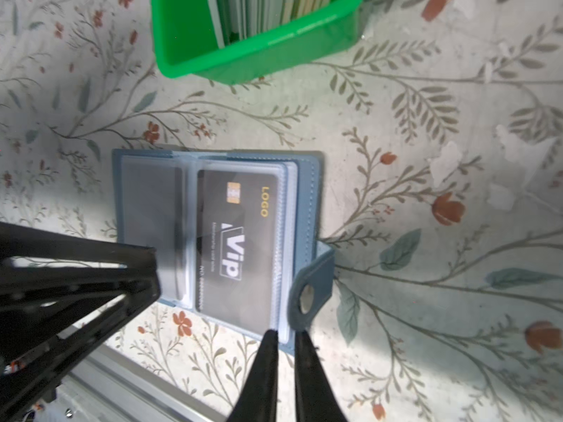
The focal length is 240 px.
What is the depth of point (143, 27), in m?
0.17
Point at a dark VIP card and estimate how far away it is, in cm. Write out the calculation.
Position in the image: (236, 196)
Endpoints: (234, 325), (238, 172)
Size in pixels = √((238 − 234)² + (325 − 172)²) = 153 px
Physical size ≈ 8.5 cm
Distance = focal length × physical size ÷ size in pixels = 240 × 8.5 ÷ 153 = 13.3 cm
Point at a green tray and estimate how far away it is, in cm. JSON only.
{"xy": [226, 62], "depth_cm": 9.8}
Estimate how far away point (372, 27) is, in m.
0.11
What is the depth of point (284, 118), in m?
0.13
